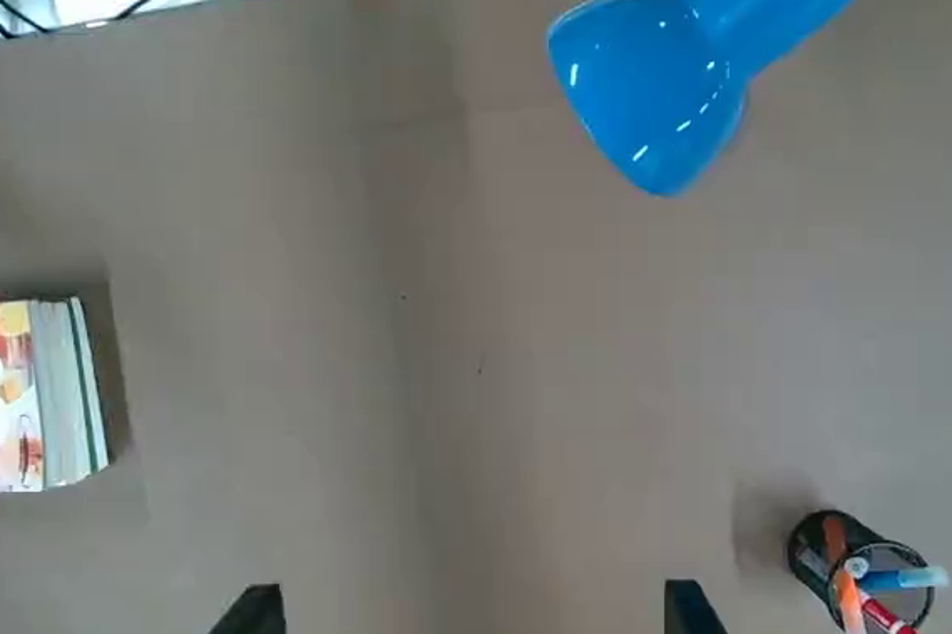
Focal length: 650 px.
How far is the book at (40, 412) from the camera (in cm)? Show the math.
Real size ≈ 16.9 cm
Edge pixels: (35, 301), (44, 488)
Size in the image = √((44 - 35)² + (488 - 301)²) = 187 px
Distance from the camera = focal length × real size / size in the image = 650 × 16.9 / 187 = 58.7 cm
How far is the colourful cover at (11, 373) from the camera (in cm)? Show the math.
Real size ≈ 17.1 cm
Edge pixels: (11, 301), (11, 490)
Size in the image = 490 - 301 = 189 px
Distance from the camera = focal length × real size / size in the image = 650 × 17.1 / 189 = 58.8 cm
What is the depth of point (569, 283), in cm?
61.7
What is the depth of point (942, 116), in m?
0.60
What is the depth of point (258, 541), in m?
0.64
